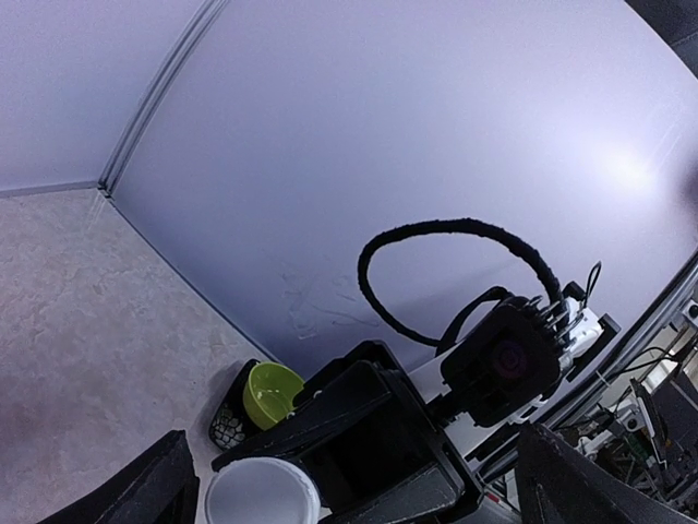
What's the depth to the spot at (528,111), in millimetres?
approx. 563 millimetres
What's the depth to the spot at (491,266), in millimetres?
approx. 627 millimetres
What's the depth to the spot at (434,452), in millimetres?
approx. 147 millimetres
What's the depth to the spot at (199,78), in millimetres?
approx. 653 millimetres
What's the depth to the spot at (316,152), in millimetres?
approx. 644 millimetres
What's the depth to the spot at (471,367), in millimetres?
approx. 139 millimetres
